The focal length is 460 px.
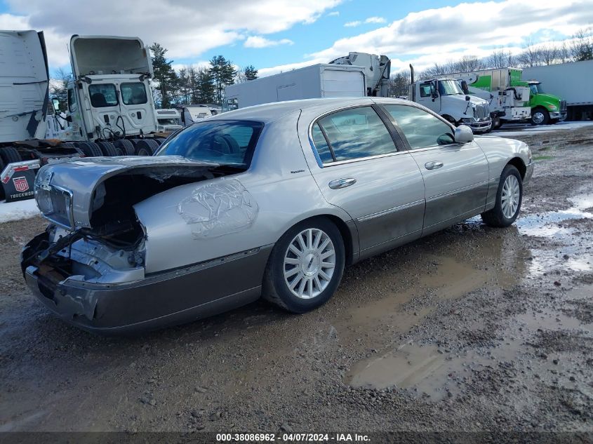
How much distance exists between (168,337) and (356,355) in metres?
1.39

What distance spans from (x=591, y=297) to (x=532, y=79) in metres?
30.3

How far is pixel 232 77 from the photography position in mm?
59469

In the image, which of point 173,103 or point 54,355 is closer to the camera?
point 54,355

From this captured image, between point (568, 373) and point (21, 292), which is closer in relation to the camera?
point (568, 373)

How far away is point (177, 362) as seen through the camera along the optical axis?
3021 millimetres

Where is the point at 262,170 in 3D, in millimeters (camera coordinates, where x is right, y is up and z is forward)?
(-242, 372, 3293)

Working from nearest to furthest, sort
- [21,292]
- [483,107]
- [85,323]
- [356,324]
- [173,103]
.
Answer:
[85,323], [356,324], [21,292], [483,107], [173,103]

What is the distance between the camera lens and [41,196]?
340 cm

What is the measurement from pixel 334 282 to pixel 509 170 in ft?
9.58

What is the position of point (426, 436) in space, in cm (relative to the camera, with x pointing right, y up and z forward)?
(62, -103, 221)

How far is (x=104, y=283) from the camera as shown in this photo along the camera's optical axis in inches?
106

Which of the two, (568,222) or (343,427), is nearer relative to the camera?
(343,427)

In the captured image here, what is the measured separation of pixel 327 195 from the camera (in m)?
3.51

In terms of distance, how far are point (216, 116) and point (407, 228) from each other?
80.1 inches

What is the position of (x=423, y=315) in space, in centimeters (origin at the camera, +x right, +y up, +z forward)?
(96, -71, 347)

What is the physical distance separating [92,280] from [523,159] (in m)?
4.96

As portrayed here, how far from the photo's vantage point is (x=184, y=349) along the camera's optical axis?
317 centimetres

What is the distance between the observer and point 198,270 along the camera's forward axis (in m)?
2.89

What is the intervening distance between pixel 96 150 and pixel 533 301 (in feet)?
33.4

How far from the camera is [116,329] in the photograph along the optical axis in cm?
278

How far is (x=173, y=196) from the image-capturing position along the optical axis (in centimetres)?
292

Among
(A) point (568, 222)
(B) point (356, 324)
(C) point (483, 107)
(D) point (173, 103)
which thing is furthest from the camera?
(D) point (173, 103)
